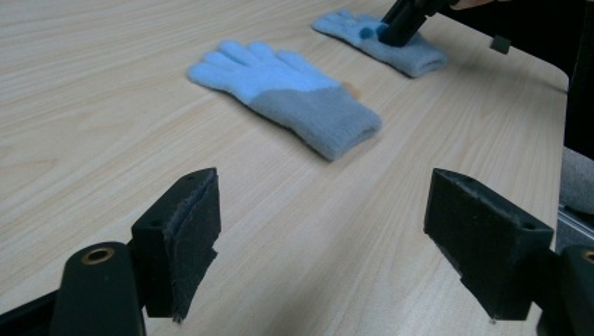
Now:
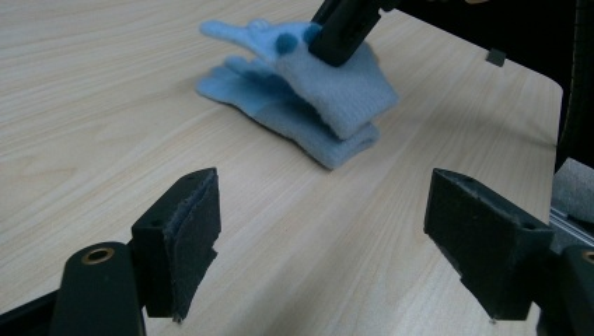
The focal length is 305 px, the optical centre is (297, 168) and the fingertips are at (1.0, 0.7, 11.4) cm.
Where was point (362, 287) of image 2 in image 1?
[365, 285]
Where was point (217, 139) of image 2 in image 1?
[211, 128]
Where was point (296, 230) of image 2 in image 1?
[295, 224]
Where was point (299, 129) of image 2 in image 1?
[297, 118]
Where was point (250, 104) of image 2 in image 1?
[245, 91]
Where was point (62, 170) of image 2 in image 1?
[41, 161]
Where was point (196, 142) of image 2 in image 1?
[188, 131]
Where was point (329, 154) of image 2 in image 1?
[330, 144]
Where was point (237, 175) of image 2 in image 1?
[232, 166]
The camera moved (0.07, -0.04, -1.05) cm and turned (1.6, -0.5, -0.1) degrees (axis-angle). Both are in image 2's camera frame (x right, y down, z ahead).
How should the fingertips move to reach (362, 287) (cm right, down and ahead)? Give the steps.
Match in image 1: (365, 285)
Lens distortion: small
Corrected for the turn = (365, 285) rotated by (-1.6, 0.5, 0.1) degrees = (368, 295)
Shift in y = 295 - 287 = 8 px, too small to triangulate
Depth by eye ≈ 14.8 cm
Right of the camera = (x - centre x) × depth / focal length = (362 - 297) × 14.8 / 305 = 3.2 cm
Down from the camera = (y - centre y) × depth / focal length = (287 - 168) × 14.8 / 305 = 5.8 cm
Offset = (right, down, depth) - fingertips = (3.2, 5.8, 14.8) - (1.0, 0.7, 11.4) = (2.2, 5.1, 3.4) cm
Is that point where the fingertips would close? no
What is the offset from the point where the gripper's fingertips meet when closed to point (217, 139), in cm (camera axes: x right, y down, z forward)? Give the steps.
Match in image 1: (211, 128)
Lens distortion: small
Corrected for the turn = (211, 128) rotated by (-1.6, 0.5, 0.1) degrees = (214, 137)
Shift in x = 214 - 217 = -3 px, too small to triangulate
Depth by eye ≈ 19.6 cm
Right of the camera = (x - centre x) × depth / focal length = (217 - 297) × 19.6 / 305 = -5.1 cm
Down from the camera = (y - centre y) × depth / focal length = (139 - 168) × 19.6 / 305 = -1.9 cm
Offset = (right, down, depth) - fingertips = (-5.1, -1.9, 19.6) - (1.0, 0.7, 11.4) = (-6.1, -2.6, 8.2) cm
Is that point where the fingertips would close? no
